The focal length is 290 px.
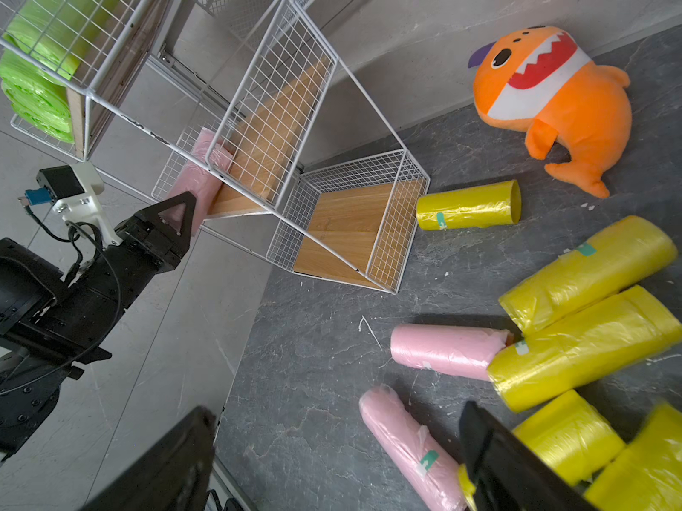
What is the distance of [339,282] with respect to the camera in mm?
554

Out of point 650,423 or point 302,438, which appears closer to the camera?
point 650,423

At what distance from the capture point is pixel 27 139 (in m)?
0.510

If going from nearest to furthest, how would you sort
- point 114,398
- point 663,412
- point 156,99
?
1. point 663,412
2. point 114,398
3. point 156,99

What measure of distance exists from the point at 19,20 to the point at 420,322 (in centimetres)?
46.1

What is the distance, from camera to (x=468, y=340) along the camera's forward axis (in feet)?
1.035

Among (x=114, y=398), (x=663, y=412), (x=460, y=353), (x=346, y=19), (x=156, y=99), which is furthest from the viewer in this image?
(x=156, y=99)

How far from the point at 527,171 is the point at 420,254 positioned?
0.176 m

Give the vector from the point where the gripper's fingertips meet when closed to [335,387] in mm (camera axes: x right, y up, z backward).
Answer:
(-11, -149, -371)

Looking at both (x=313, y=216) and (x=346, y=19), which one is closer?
(x=346, y=19)

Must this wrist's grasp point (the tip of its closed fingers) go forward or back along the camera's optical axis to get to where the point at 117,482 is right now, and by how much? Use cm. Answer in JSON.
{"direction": "back", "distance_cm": 3.1}

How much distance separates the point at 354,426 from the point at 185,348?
465mm

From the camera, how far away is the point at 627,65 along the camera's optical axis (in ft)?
1.144

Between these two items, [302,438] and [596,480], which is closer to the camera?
[596,480]

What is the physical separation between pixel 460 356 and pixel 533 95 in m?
0.297

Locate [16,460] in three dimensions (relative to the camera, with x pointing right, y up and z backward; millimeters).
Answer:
(-553, -328, -491)

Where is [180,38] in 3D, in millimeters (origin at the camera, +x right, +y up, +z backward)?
(-333, 420, -596)

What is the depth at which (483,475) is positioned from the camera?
8.2 cm

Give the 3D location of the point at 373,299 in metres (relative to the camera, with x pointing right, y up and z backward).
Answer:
(0.054, -0.069, -0.481)

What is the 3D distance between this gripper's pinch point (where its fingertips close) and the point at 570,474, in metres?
0.251

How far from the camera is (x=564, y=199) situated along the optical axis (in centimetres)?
34.0

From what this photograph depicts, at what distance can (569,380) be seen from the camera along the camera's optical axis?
0.816 ft

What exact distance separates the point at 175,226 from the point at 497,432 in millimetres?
400

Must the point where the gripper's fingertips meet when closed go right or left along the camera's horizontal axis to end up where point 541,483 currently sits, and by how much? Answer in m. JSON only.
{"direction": "right", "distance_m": 0.042}

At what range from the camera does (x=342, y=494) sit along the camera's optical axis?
39.0 cm

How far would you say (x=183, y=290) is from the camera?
2.217 feet

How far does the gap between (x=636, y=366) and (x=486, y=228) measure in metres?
0.199
